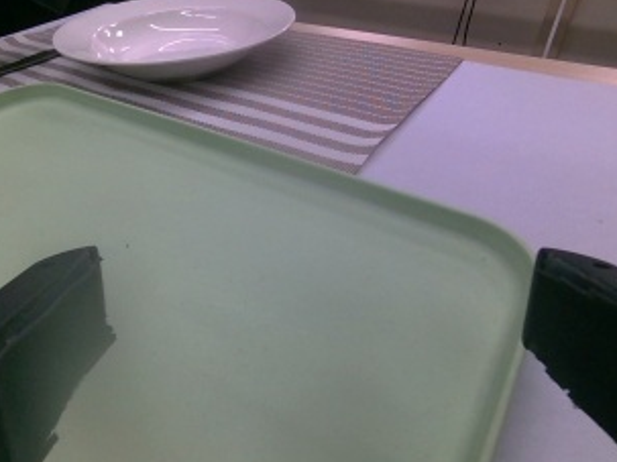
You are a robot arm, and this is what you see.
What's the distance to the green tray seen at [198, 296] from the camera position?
18.1 cm
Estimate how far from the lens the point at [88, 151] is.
26.8 cm
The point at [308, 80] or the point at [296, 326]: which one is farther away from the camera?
the point at [308, 80]
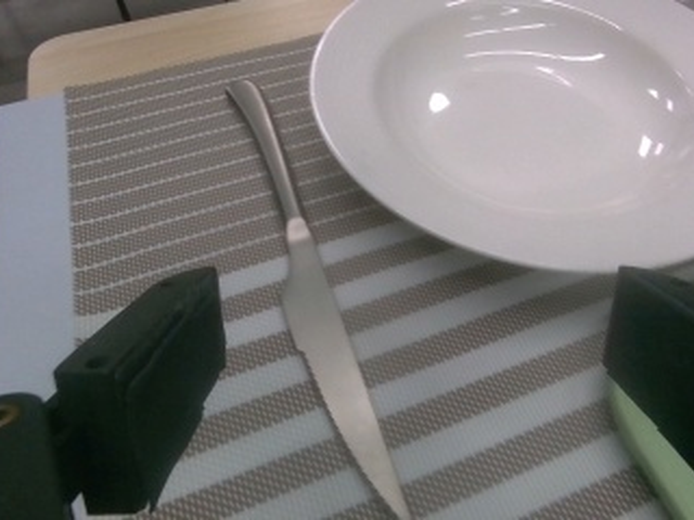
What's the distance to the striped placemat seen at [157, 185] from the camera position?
22.9 cm
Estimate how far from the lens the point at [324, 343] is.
18.0 cm
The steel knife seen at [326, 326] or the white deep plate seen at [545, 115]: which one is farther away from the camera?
the white deep plate
